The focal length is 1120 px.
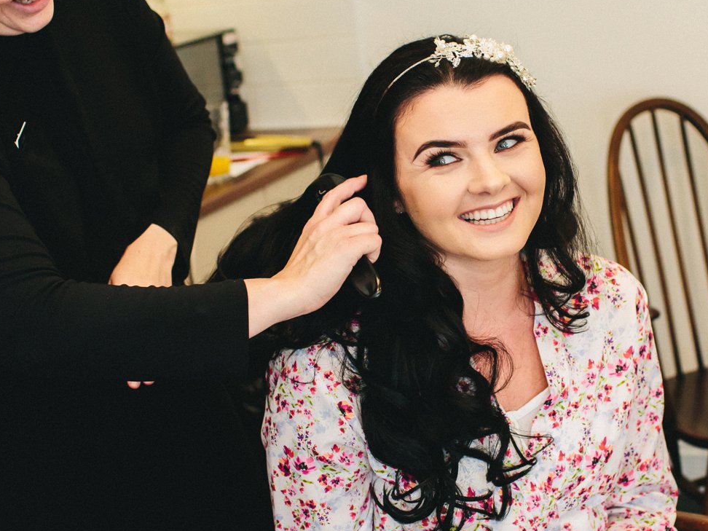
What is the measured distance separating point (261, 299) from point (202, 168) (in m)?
0.46

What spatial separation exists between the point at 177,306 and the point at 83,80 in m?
0.42

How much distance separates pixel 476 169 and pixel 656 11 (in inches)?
58.2

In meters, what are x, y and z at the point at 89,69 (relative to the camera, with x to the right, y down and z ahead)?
(-0.34, -0.25, 1.47)

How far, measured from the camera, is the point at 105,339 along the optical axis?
120cm

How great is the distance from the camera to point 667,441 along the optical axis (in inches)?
94.8

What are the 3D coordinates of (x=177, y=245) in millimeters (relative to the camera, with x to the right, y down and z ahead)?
(-233, -26, 1515)

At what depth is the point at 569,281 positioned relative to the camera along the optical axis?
5.15ft

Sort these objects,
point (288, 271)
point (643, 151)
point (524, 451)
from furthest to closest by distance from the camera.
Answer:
point (643, 151) > point (524, 451) > point (288, 271)

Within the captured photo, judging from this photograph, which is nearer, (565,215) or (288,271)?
(288,271)

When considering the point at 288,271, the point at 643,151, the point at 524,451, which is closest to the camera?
the point at 288,271

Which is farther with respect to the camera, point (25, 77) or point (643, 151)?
point (643, 151)

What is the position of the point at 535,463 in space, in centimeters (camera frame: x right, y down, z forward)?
(24, 26, 146)

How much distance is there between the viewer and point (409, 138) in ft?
4.72

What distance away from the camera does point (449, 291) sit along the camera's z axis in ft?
4.92

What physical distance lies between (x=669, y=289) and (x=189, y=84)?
1.65 m

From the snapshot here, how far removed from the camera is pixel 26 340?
1.21 metres

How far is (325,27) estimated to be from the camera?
3.06 meters

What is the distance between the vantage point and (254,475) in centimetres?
165

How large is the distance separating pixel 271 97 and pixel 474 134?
1.86 meters

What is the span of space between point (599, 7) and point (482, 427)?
62.8 inches

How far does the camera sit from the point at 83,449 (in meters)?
1.46

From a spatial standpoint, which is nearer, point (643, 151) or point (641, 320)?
point (641, 320)
